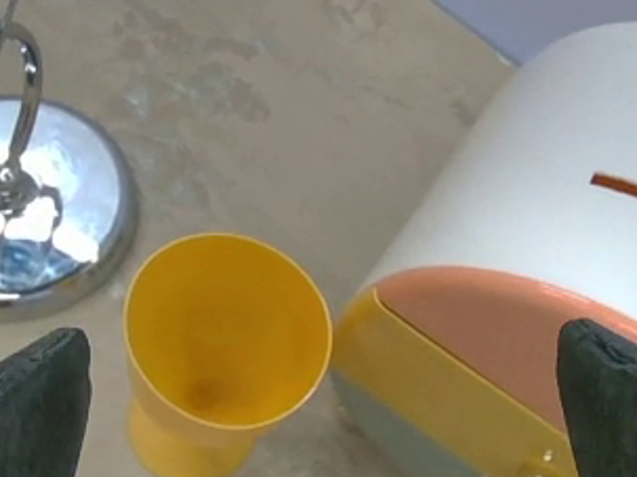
Operator: how far away is the point at <263, 204> from the camera in this shot
Robot: Approximately 21.7 inches
Operator: Which is further into the scene, the point at <118, 202> or the point at <335, 135>?
Robot: The point at <335, 135>
Operator: what is distance between the point at <49, 194> and the point at <507, 440>
Robot: Approximately 11.9 inches
Operator: closest to cam between the point at <13, 169> and the point at <577, 78>?
Robot: The point at <577, 78>
Operator: is the camera less than 30 inches away from the point at <49, 194>
Robot: Yes
